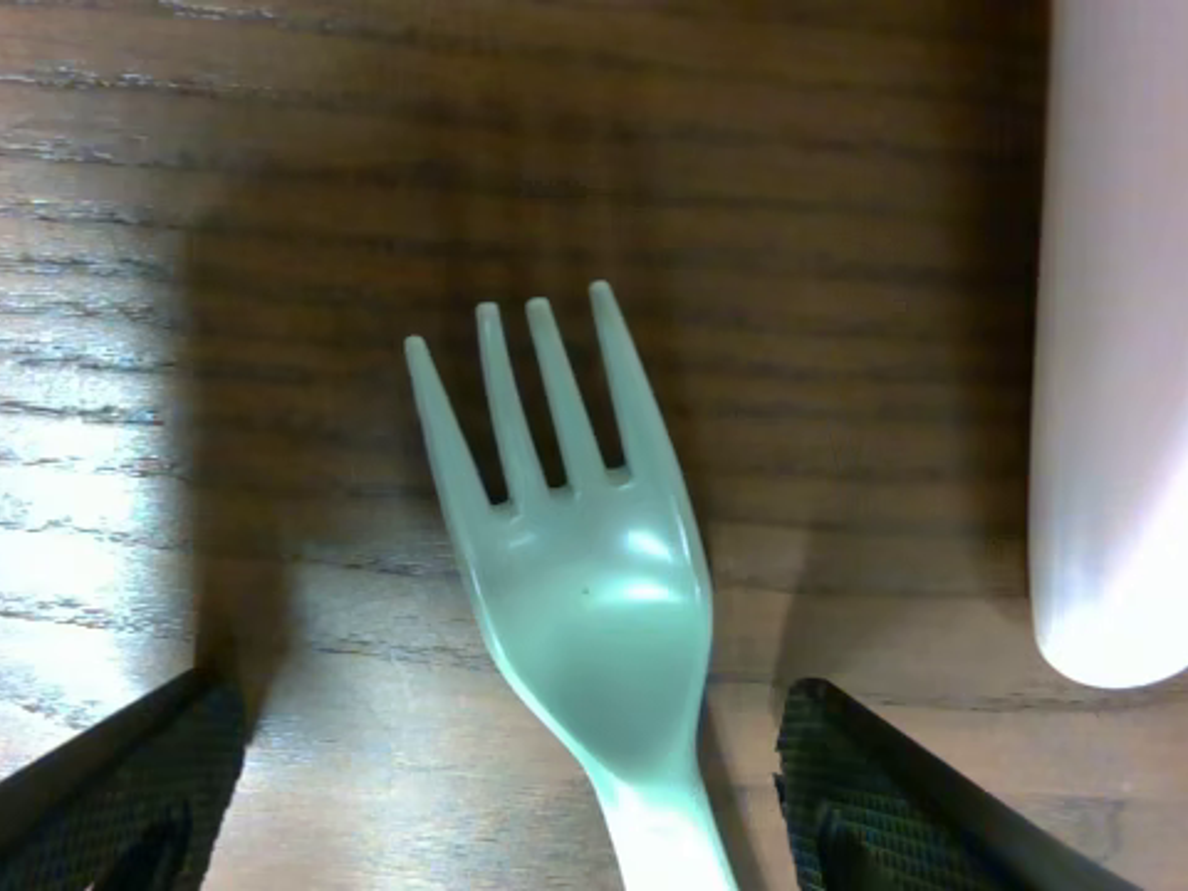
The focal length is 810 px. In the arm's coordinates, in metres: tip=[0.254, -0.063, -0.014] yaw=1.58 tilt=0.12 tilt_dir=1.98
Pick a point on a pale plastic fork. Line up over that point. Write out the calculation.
Pale plastic fork: at (577, 555)
Spot straight below the gripper: (497, 710)
Error right in the image ~ 0.007 m
Error up in the image ~ 0.026 m
Image right, in the arm's axes = (cos(yaw), sin(yaw)) = (cos(1.58), sin(1.58)) = (-0.009, 1.000)
Image up, in the arm's axes = (-sin(yaw), cos(yaw)) = (-1.000, -0.009)
Move = error right * image right + error up * image up = 0.007 * (-0.009, 1.000) + 0.026 * (-1.000, -0.009) = (-0.026, 0.007) m
New position = tip + move = (0.254, -0.063) + (-0.026, 0.007) = (0.228, -0.056) m
Length of the move = sqrt((-0.026)**2 + 0.007**2) = 0.027 m
Lined up to begin with (within 0.02 m)? 0.027 >= 0.02, so no
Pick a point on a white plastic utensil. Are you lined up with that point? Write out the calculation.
White plastic utensil: at (1134, 533)
Spot straight below the gripper: (497, 710)
Error right in the image ~ 0.068 m
Error up in the image ~ 0.026 m
Image right, in the arm's axes = (cos(yaw), sin(yaw)) = (cos(1.58), sin(1.58)) = (-0.009, 1.000)
Image up, in the arm's axes = (-sin(yaw), cos(yaw)) = (-1.000, -0.009)
Move = error right * image right + error up * image up = 0.068 * (-0.009, 1.000) + 0.026 * (-1.000, -0.009) = (-0.027, 0.068) m
New position = tip + move = (0.254, -0.063) + (-0.027, 0.068) = (0.227, 0.005) m
Length of the move = sqrt((-0.027)**2 + 0.068**2) = 0.073 m
Lined up (within 0.02 m)? 0.073 >= 0.02, so no
